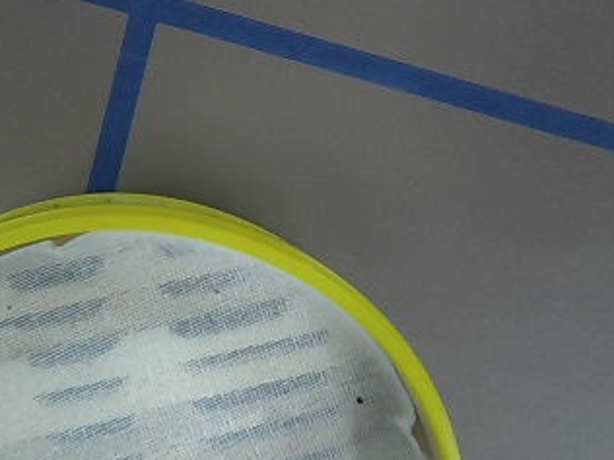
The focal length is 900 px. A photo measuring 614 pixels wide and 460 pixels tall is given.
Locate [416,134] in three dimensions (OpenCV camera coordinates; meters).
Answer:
(0.040, -0.035, 0.336)

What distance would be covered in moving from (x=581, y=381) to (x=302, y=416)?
117mm

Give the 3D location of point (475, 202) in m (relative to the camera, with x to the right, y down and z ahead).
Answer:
(0.062, -0.010, 0.343)

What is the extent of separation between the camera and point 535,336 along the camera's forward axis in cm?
35.3

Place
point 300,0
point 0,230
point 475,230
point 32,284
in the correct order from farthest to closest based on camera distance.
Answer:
1. point 475,230
2. point 300,0
3. point 32,284
4. point 0,230

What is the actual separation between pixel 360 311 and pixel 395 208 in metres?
0.072

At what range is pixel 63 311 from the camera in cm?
29.1

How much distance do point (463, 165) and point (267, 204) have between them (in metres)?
0.074

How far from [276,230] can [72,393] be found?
3.67 inches

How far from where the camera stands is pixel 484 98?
339 millimetres

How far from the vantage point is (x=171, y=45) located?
314mm

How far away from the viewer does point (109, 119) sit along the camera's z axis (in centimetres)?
31.2

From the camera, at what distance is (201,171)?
32.0 cm

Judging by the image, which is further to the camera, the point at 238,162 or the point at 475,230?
the point at 475,230

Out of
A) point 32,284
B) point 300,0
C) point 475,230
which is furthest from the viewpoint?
point 475,230

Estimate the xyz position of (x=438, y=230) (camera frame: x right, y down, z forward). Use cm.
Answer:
(4.8, 0.0, 34.1)

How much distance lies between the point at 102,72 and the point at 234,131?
5.1 cm

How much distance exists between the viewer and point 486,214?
344mm

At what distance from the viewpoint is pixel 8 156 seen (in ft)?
1.002

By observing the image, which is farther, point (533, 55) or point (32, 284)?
point (533, 55)

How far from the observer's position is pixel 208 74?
317mm

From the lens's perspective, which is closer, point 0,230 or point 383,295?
point 0,230

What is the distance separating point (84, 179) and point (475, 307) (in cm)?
15.3
